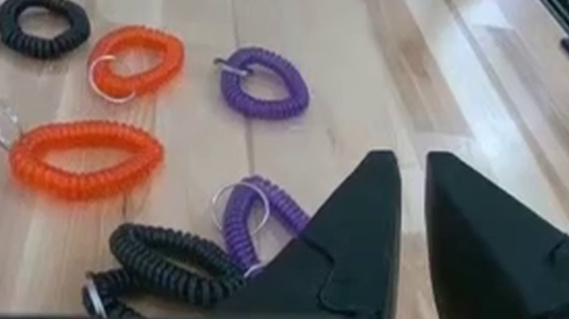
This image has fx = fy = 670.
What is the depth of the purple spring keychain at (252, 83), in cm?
36.3
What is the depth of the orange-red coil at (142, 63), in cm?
33.1
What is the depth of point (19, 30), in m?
0.340
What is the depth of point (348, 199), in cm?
8.6
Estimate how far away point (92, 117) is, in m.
0.310
